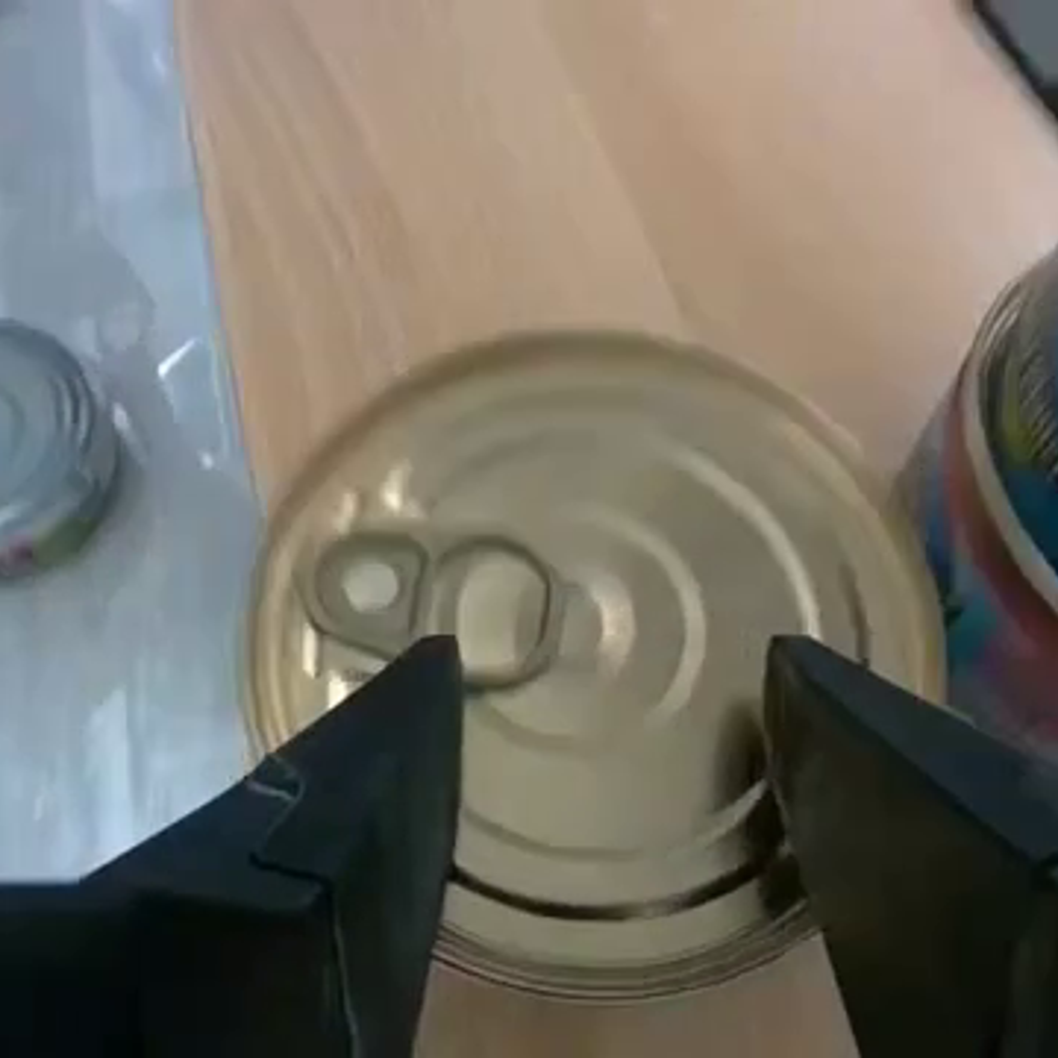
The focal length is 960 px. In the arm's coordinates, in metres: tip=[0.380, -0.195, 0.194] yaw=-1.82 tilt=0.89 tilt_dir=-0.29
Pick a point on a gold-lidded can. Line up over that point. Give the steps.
Gold-lidded can: pixel (580, 648)
Going straight down, the gripper lands at: (629, 732)
Gap right in the image ≈ -0.006 m
Gap up in the image ≈ 0.011 m
Image right, in the arm's axes = (cos(yaw), sin(yaw)) = (cos(-1.82), sin(-1.82)) = (-0.247, -0.969)
Image up, in the arm's axes = (-sin(yaw), cos(yaw)) = (0.969, -0.247)
Move = gap right × image right + gap up × image up = -0.006 × (-0.247, -0.969) + 0.011 × (0.969, -0.247) = (0.012, 0.003) m
Target = tip + move = (0.380, -0.195) + (0.012, 0.003) = (0.392, -0.192) m
Length of the move = √(0.012² + 0.003²) = 0.012 m
Lined up already (within 0.02 m)? 0.012 < 0.02, so yes
